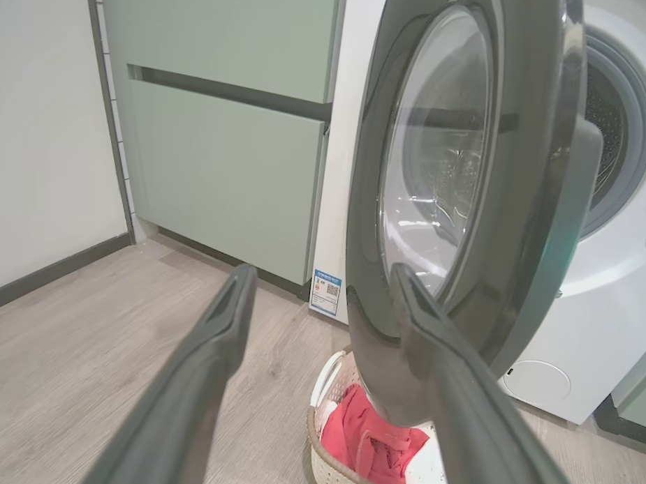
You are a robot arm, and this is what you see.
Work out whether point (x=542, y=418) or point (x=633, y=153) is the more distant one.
Point (x=542, y=418).

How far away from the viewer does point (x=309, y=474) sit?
55.4 cm.

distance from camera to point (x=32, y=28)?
66.5 cm.

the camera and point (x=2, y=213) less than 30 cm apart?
No.

